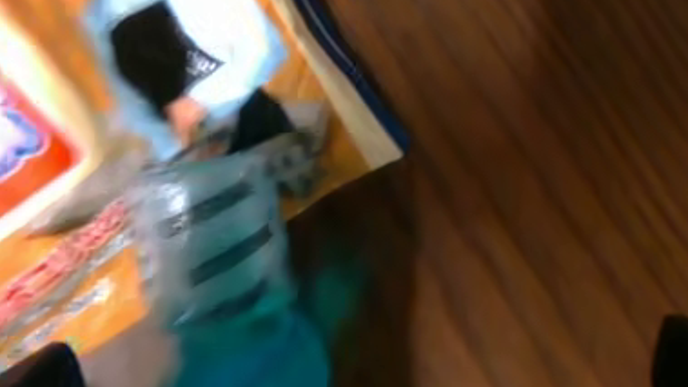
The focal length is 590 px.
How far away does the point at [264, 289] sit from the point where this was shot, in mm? 136 mm
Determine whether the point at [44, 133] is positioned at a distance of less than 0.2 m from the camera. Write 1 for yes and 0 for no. 1
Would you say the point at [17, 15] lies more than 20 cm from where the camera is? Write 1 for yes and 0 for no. 0
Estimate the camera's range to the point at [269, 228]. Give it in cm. 13.6 cm
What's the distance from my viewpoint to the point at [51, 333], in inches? 5.9 in
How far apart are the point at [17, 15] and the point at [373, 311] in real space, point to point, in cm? 11.7 cm
